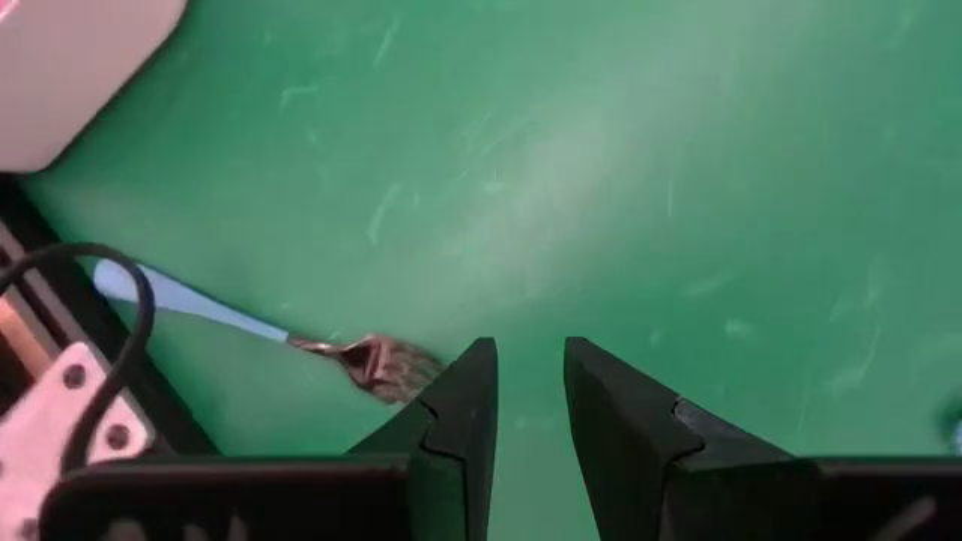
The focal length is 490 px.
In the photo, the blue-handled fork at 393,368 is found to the left of the gripper.
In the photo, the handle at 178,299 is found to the left of the gripper.
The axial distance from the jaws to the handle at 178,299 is 9 centimeters.
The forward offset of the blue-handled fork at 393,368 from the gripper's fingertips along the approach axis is 6 centimeters.
